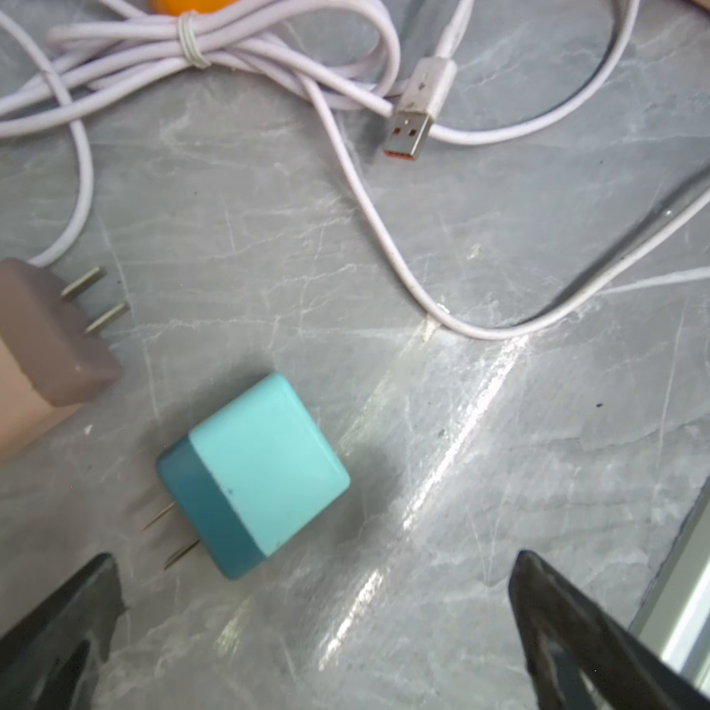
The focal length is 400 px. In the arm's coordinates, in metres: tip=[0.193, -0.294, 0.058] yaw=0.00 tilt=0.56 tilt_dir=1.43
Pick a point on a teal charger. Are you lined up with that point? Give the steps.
Teal charger: at (260, 467)
Spot straight below the gripper: (311, 536)
Gap right in the picture ~ -0.015 m
Gap up in the picture ~ 0.019 m
Picture right, in the arm's axes = (cos(yaw), sin(yaw)) = (cos(0.00), sin(0.00)) = (1.000, 0.000)
Picture up, in the arm's axes = (-sin(yaw), cos(yaw)) = (0.000, 1.000)
Move = gap right * picture right + gap up * picture up = -0.015 * (1.000, 0.000) + 0.019 * (0.000, 1.000) = (-0.015, 0.019) m
New position = tip + move = (0.193, -0.294) + (-0.015, 0.019) = (0.178, -0.275) m
Distance to move = sqrt((-0.015)**2 + 0.019**2) = 0.024 m
Lined up (within 0.02 m)? 0.024 >= 0.02, so no
